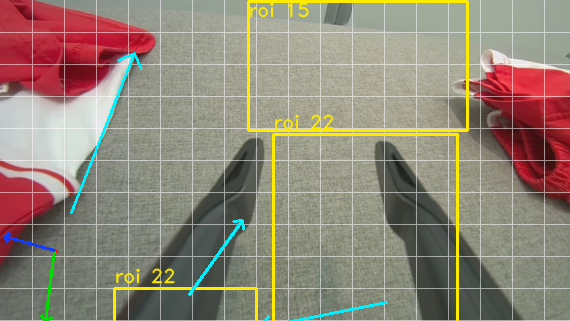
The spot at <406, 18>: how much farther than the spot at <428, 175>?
Just about 435 mm.
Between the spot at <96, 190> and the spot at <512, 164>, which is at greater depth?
Looks like the spot at <512, 164>.
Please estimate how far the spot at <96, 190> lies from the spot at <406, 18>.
Straight line: 698 mm.
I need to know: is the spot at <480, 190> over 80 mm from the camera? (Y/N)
Y
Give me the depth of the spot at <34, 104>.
The camera is 163 mm from the spot at <34, 104>.
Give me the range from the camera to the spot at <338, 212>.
The camera is 153 mm from the spot at <338, 212>.
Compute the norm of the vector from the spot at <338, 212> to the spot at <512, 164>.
I get 150 mm.
